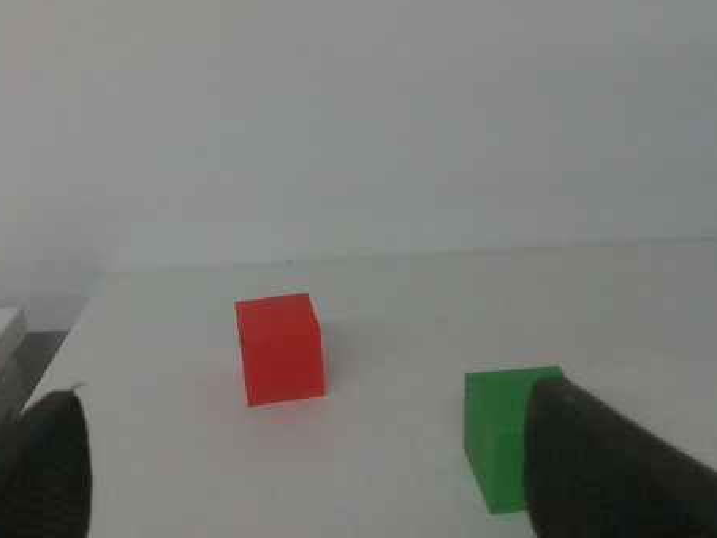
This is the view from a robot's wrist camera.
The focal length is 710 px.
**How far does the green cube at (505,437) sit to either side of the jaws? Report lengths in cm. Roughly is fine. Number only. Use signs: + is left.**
-10

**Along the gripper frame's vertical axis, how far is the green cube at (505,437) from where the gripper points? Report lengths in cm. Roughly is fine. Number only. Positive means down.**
13

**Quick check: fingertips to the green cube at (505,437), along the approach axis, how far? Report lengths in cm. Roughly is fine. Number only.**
17

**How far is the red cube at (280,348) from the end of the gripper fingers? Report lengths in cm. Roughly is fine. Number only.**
31

